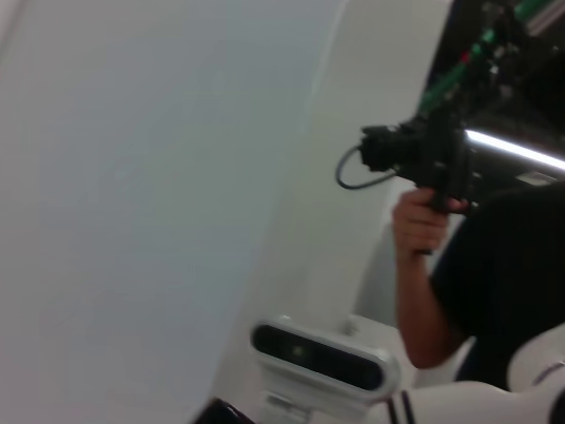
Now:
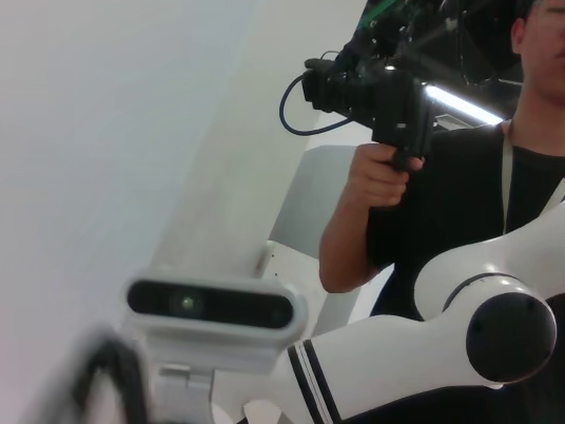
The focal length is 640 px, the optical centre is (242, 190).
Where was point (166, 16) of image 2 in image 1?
[229, 116]
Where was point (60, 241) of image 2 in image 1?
[149, 321]
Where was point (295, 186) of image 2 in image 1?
[376, 257]
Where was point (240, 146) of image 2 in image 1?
[315, 222]
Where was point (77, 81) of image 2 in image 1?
[157, 179]
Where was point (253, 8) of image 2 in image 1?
[305, 101]
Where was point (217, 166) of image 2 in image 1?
[295, 243]
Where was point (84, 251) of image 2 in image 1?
[171, 329]
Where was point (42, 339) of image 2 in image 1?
[139, 413]
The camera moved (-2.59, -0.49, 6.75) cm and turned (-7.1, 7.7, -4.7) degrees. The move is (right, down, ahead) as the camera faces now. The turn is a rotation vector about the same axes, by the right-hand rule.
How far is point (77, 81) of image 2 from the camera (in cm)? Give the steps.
Match in image 1: (157, 179)
Lens distortion: small
Corrected for the turn = (157, 179) rotated by (7.1, -7.7, 4.7) degrees = (70, 87)
Parallax in x = 70 - 77 = -7 px, too small to triangulate
Depth ≈ 65.7 cm
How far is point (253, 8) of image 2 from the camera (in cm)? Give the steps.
Match in image 1: (305, 101)
Lens distortion: small
Corrected for the turn = (305, 101) rotated by (7.1, -7.7, 4.7) degrees = (230, 21)
Parallax in x = 230 - 253 = -23 px
Pixels from centre = 230 - 242 = -12 px
Depth = (focal length * move right - pixels from centre * move ahead) / parallax = (640 * (-2.59) - (-12) * 6.75) / (-23) = (-1657.6 - (-81)) / (-23) = -1576.6 / (-23) = 68.5 cm
